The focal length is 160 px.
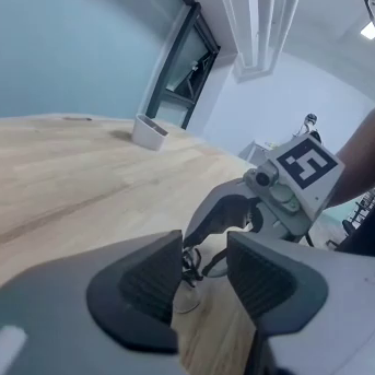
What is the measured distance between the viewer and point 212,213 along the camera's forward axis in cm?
20.9

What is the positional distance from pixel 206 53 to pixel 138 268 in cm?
274.7

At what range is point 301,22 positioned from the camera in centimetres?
173.1

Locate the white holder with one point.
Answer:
[150, 131]

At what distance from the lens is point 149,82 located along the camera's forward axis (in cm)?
131.4

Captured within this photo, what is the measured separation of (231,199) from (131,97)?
56.30 inches

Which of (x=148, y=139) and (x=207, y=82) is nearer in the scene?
(x=148, y=139)

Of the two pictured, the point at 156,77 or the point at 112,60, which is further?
the point at 156,77

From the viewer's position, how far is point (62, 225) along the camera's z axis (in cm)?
21.0

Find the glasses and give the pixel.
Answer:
(187, 265)

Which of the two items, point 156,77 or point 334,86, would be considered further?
point 334,86

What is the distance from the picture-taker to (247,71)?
2.524 meters

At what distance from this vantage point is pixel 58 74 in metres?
0.667

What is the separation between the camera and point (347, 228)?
1.669 metres

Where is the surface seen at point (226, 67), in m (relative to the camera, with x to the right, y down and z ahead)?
(0.568, -1.773, 1.969)

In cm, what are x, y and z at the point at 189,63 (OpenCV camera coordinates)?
(-0.2, -165.8, 182.3)

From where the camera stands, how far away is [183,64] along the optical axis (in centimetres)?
172.8

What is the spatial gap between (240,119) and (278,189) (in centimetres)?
303.7

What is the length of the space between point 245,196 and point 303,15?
4256mm
